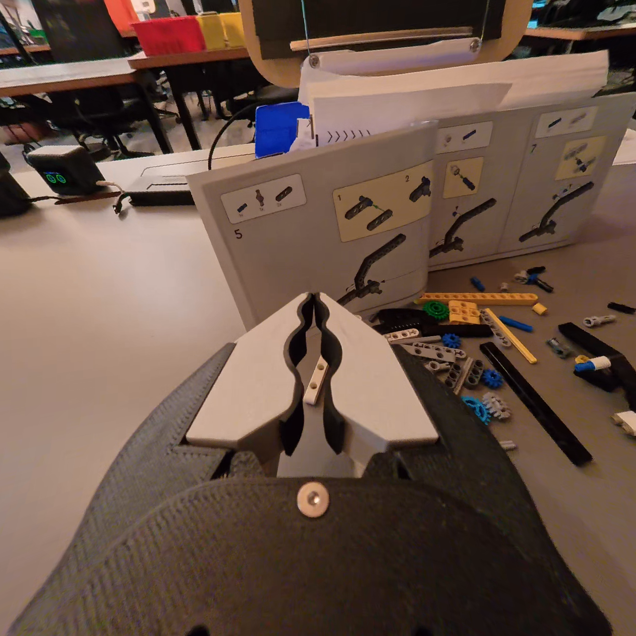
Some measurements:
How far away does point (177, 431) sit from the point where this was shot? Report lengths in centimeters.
About 6.6 centimeters.
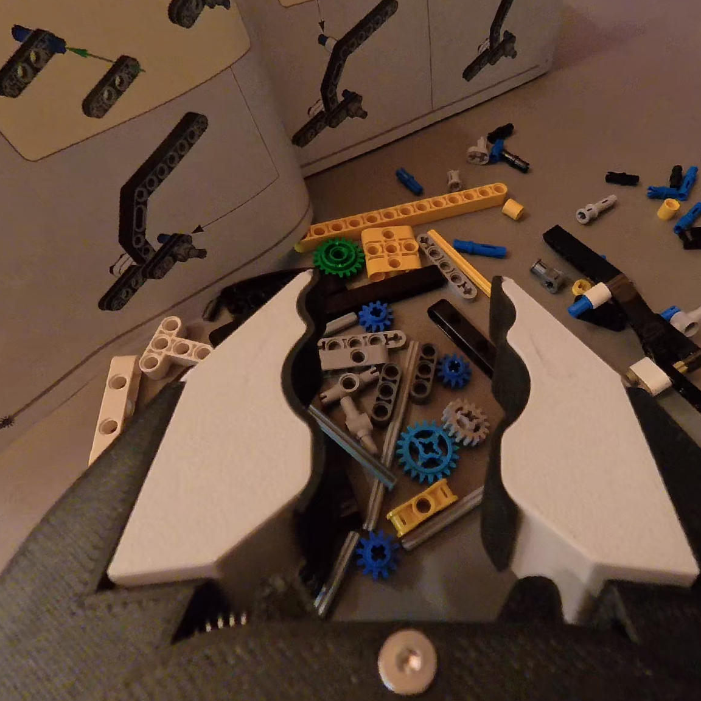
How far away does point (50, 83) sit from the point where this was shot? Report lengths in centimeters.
About 13.9 centimeters.
